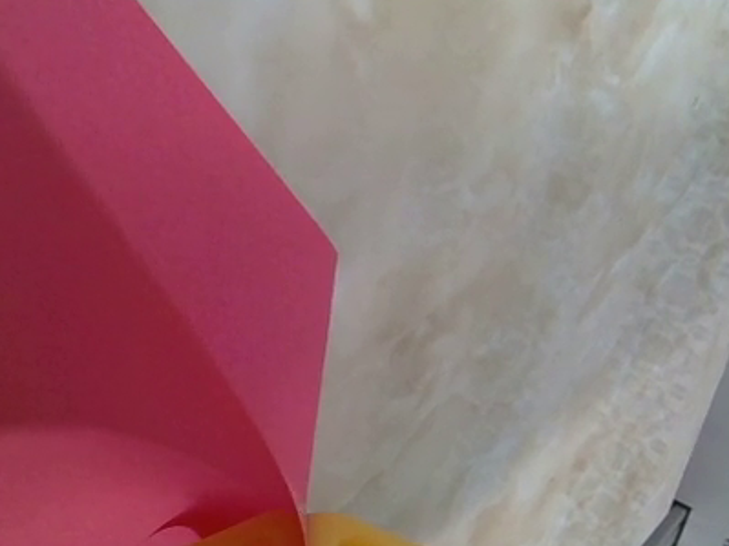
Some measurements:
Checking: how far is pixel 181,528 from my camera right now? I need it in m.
About 0.126 m.
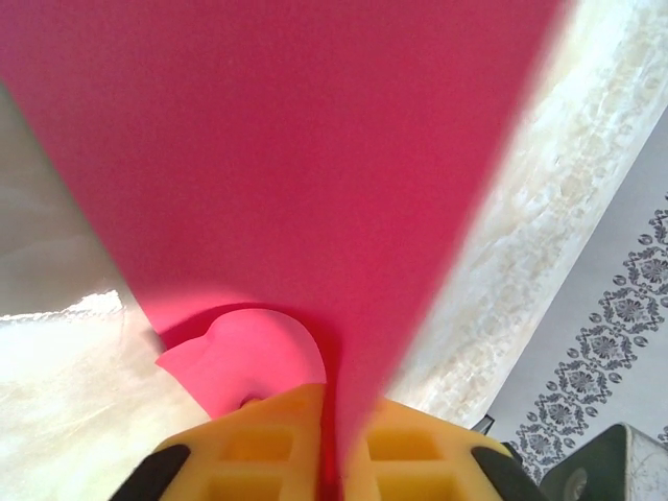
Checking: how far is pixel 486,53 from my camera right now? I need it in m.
About 0.149 m.
